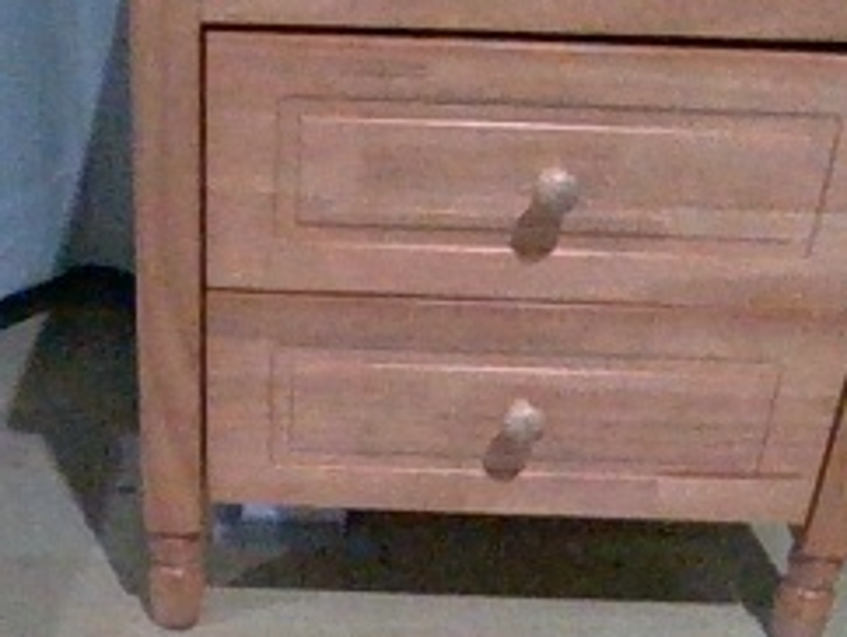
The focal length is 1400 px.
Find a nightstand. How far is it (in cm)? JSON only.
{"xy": [565, 96], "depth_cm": 71.5}
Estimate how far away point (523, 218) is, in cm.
75.0
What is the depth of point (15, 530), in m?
1.00
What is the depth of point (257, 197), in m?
0.74
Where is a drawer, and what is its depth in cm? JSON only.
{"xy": [425, 166], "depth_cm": 73.5}
